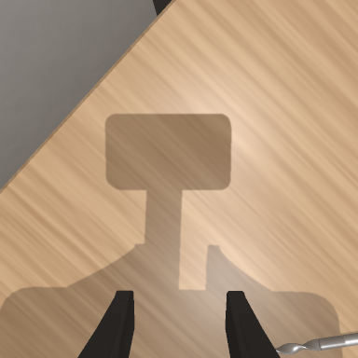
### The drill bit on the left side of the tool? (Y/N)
N.

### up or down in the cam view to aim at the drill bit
Down.

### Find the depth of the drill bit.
Roughly 15.8 cm.

